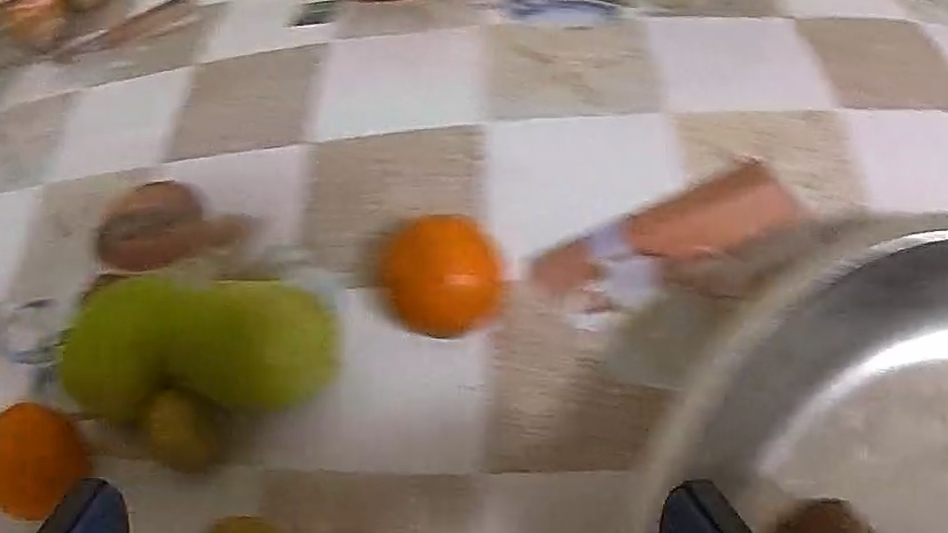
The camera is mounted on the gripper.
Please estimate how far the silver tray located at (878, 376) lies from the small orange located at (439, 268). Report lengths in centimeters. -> 13.6cm
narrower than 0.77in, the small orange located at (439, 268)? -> nope
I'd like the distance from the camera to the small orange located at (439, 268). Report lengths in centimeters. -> 19.3cm
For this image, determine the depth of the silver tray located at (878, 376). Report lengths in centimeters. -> 17.0cm
